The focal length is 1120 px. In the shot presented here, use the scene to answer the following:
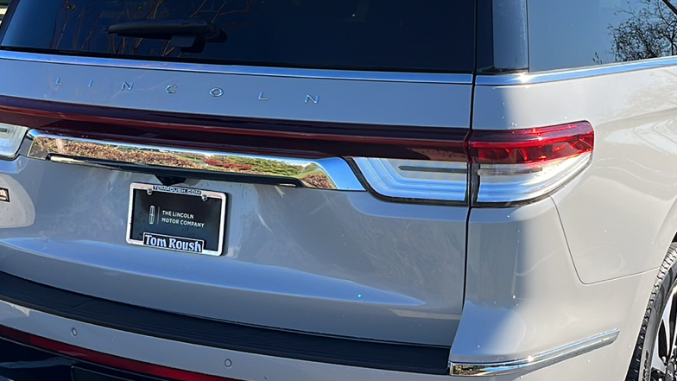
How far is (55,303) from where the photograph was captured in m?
3.28

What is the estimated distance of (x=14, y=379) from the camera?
344 centimetres

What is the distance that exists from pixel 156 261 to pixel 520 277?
1.01 m

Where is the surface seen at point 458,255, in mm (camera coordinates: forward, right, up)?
(2706, 293, -157)

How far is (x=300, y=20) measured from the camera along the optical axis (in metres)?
2.97

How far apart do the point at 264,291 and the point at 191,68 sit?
63 centimetres

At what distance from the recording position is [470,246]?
2692 mm

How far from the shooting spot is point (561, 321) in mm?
2819

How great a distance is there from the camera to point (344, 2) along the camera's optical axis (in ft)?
9.66

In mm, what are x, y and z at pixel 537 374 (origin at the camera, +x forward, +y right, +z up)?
(2772, 497, -460)

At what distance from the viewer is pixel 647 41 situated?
133 inches

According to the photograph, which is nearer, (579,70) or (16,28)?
(579,70)

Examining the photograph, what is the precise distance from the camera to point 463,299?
8.97 ft

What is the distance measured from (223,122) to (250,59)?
7.8 inches

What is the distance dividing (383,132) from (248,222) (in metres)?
0.45

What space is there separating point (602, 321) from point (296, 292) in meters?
0.82

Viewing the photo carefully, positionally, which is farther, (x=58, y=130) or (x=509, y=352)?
(x=58, y=130)

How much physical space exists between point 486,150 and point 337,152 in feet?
1.24

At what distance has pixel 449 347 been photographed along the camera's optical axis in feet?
9.07

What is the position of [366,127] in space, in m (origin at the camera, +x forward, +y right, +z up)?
(2.75, 0.07, 0.15)

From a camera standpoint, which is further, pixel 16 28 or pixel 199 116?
pixel 16 28
